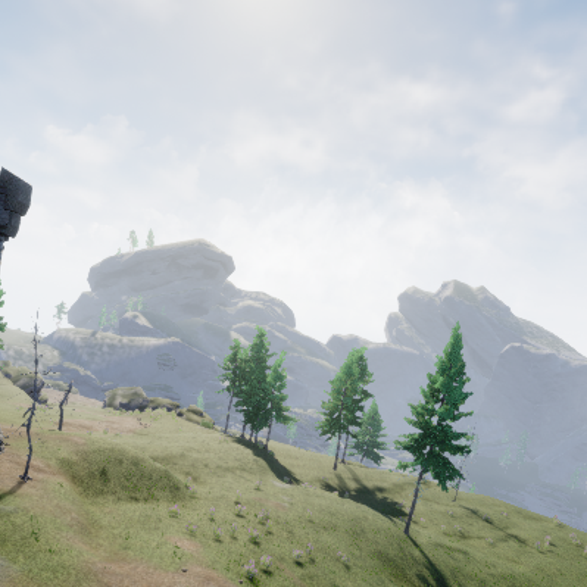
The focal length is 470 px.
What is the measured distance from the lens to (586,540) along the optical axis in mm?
42604

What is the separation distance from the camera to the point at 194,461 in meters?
36.3

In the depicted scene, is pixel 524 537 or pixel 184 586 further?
pixel 524 537

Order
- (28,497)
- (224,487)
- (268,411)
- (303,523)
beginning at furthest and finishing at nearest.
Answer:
(268,411) → (224,487) → (303,523) → (28,497)

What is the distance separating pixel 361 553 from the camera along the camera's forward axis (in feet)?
92.6

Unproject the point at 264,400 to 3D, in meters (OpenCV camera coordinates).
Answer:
(-3.40, 12.03, 50.55)

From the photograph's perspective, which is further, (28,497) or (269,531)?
(269,531)

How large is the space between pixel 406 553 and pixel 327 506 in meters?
6.04

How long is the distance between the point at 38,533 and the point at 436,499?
40730 mm

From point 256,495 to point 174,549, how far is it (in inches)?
511

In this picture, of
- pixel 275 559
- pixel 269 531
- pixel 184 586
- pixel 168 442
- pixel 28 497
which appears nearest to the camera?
pixel 184 586

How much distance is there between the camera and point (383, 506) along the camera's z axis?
4223 cm

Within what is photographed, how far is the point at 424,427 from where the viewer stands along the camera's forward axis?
112 ft

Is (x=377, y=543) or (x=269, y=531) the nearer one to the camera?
(x=269, y=531)

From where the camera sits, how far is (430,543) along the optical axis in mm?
33221

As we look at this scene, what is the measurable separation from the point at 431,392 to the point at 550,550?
55.8 feet

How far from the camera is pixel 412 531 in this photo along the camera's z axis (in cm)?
3475

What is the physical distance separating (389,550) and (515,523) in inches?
820

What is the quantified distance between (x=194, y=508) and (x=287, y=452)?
92.3ft

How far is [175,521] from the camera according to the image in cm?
2369

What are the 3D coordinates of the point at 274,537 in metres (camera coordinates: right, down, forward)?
(-1.14, 14.33, 25.97)

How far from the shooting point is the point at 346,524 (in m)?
30.9

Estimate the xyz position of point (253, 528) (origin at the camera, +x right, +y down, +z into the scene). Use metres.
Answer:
(-2.24, 13.26, 24.83)
